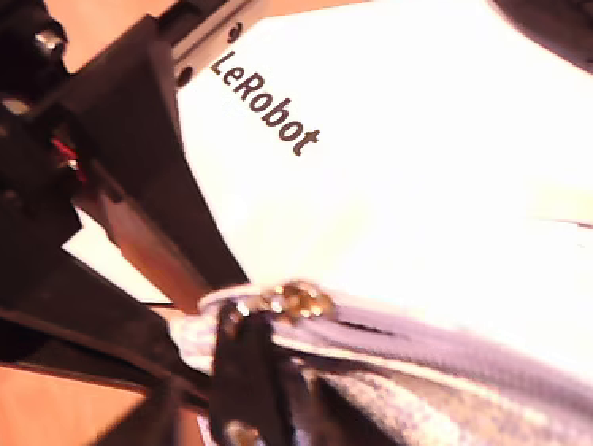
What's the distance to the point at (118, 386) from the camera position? ~0.165 meters.
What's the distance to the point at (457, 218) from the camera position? ~0.339 meters.
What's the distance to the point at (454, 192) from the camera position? ~0.347 meters.
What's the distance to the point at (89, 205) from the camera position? ~0.182 meters.
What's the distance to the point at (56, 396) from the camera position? ~0.364 meters.
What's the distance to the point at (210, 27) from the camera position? ~0.196 meters.
